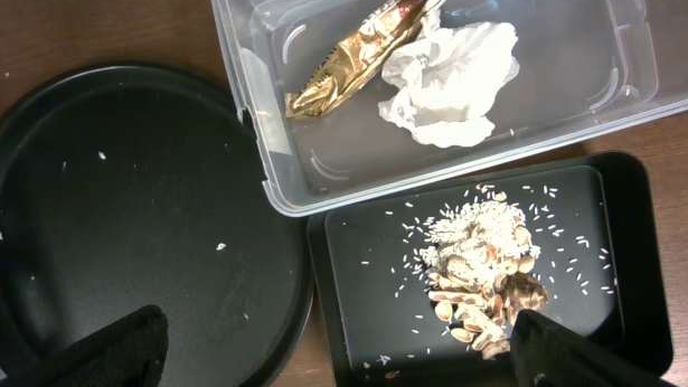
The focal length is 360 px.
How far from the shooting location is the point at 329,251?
1.120 ft

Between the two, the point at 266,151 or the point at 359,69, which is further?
the point at 359,69

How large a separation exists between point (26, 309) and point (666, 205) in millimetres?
622

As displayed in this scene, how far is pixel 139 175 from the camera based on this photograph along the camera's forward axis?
0.352m

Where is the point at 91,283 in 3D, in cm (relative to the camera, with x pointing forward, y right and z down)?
(36.2, -25.8, 9.2)

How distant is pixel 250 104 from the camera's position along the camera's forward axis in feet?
0.801

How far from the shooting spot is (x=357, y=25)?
32.8 centimetres

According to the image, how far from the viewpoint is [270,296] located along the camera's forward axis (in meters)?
0.348

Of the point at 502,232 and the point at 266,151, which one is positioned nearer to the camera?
the point at 266,151

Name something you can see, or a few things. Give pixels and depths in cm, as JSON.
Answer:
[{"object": "wrapper", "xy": [351, 62], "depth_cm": 30.9}, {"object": "scraps", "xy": [481, 272], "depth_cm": 31.9}]

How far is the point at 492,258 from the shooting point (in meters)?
0.319

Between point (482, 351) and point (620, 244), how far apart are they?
0.499 feet

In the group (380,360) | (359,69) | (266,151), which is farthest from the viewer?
(380,360)

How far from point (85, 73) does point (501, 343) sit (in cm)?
46.0

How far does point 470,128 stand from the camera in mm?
287

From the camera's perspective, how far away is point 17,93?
14.30 inches

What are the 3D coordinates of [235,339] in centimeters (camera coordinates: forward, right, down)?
(35.2, -10.7, 14.3)

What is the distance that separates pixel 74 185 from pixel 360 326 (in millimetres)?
318
